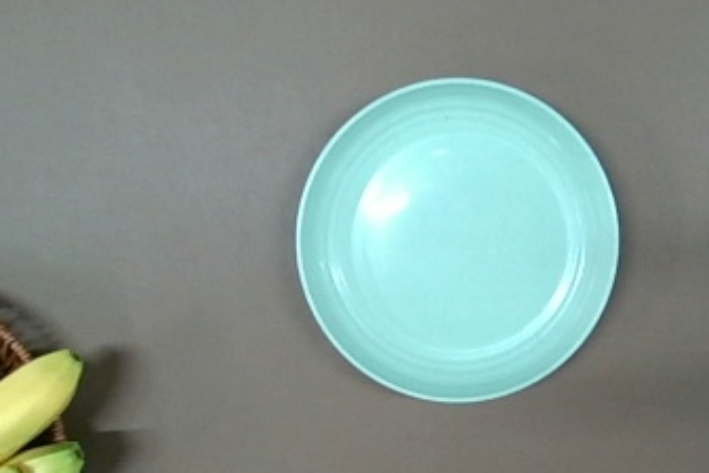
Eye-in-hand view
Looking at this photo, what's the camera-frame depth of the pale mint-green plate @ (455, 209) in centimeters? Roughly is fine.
About 52 cm.
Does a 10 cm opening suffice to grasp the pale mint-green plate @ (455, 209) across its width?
Nope
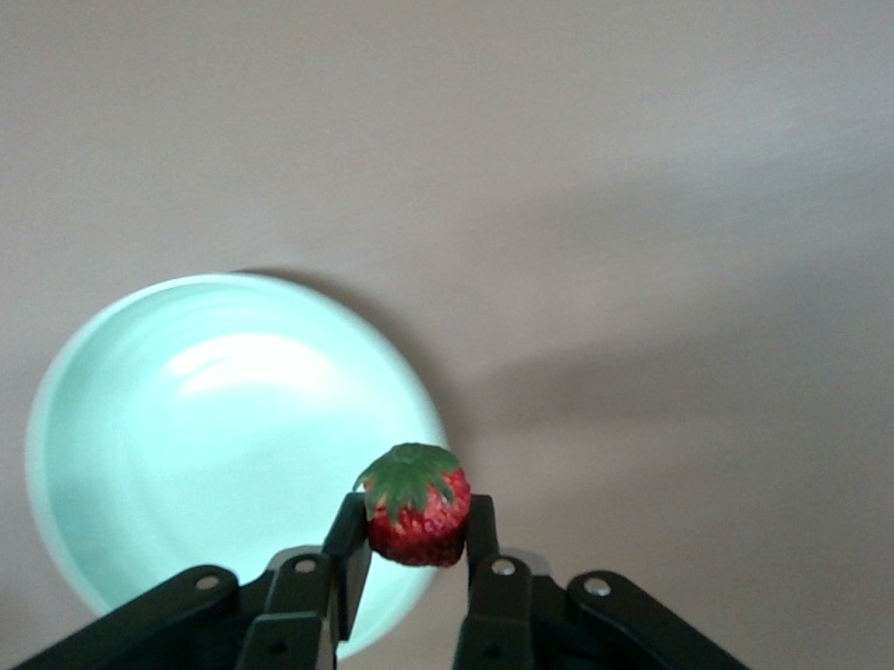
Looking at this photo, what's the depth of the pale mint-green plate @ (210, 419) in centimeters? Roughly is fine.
About 27 cm.
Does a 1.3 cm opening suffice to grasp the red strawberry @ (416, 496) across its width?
Nope
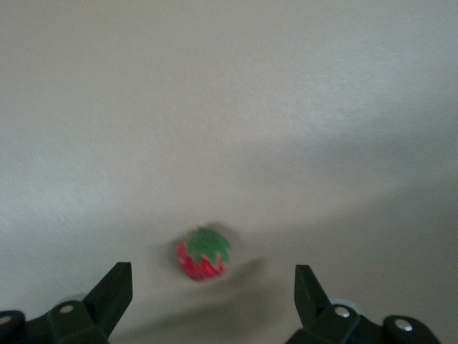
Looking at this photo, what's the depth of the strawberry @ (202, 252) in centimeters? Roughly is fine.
About 17 cm.
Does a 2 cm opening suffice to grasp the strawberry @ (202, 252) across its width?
Nope
